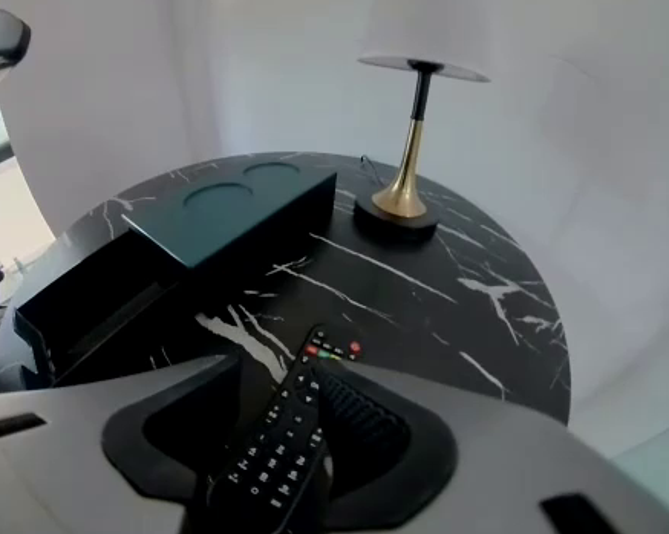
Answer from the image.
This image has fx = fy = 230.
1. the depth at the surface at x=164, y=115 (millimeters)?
988 mm.
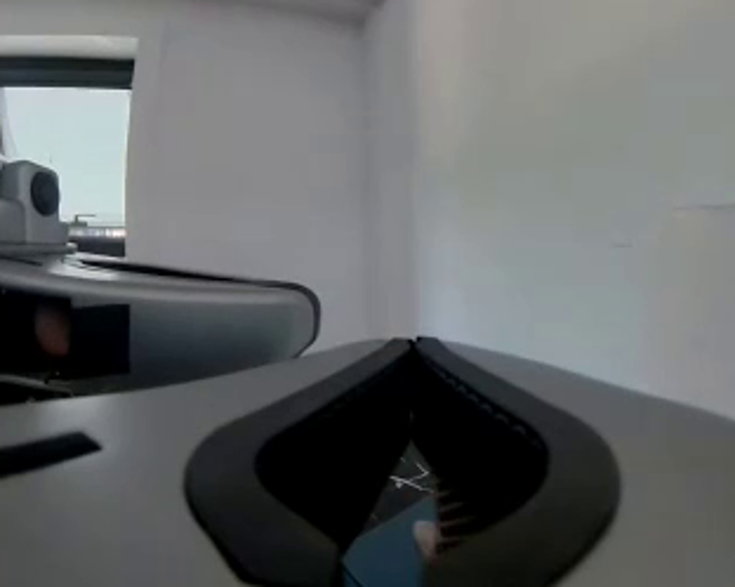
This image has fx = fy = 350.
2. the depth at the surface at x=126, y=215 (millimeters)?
1361 mm.
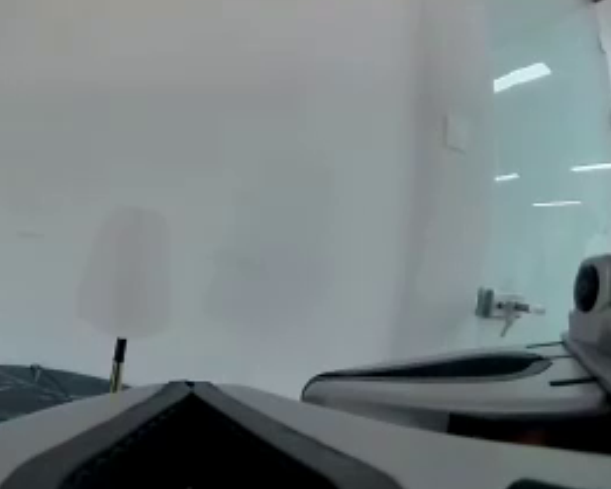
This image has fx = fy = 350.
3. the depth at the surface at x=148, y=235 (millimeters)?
435 mm.
